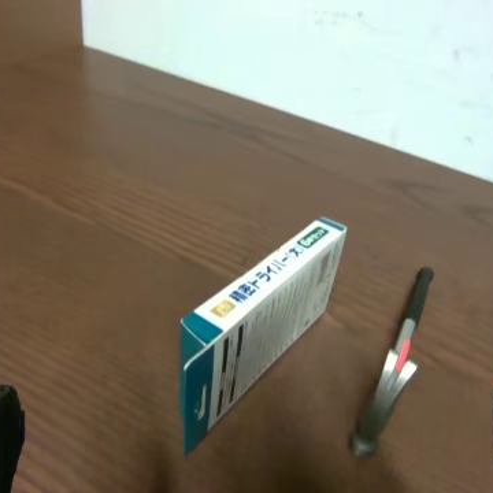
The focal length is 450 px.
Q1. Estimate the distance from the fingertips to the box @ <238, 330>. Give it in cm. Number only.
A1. 12.7

